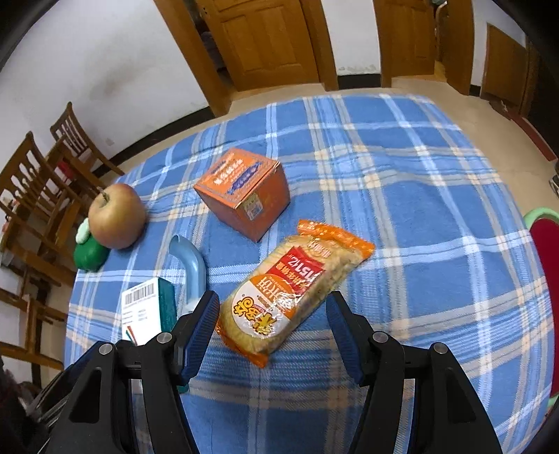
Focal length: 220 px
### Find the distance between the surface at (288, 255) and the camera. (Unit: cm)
It's roughly 12.5 cm from the lens.

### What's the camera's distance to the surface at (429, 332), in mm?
It's 95 mm away.

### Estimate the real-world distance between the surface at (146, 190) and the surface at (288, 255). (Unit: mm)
Approximately 228 mm.

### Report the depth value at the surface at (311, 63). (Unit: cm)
Around 126.2 cm.

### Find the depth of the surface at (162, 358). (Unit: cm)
About 6.1 cm from the camera.

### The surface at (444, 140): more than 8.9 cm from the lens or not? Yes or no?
Yes.

